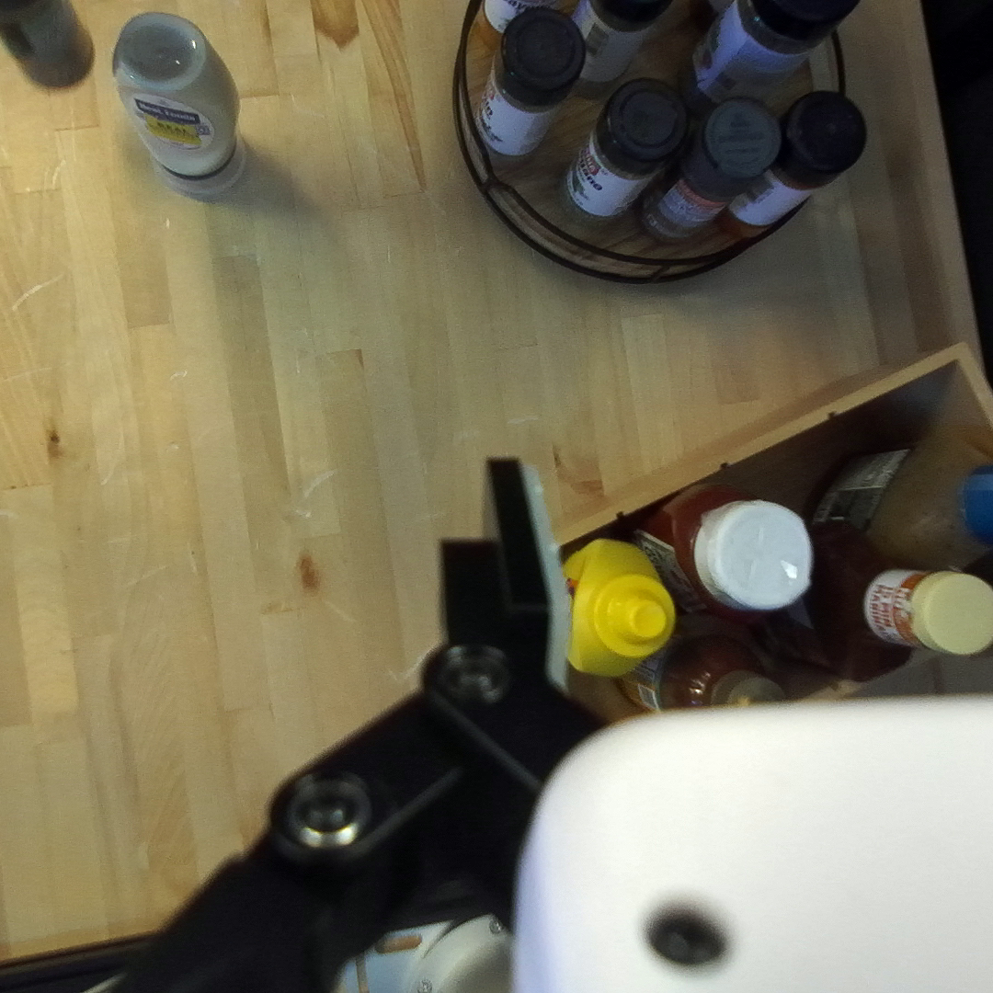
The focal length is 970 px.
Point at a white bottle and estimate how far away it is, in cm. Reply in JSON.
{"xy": [173, 77], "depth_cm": 47.1}
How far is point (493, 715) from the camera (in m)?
0.108
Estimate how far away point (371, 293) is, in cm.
60.9
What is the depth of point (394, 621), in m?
0.598
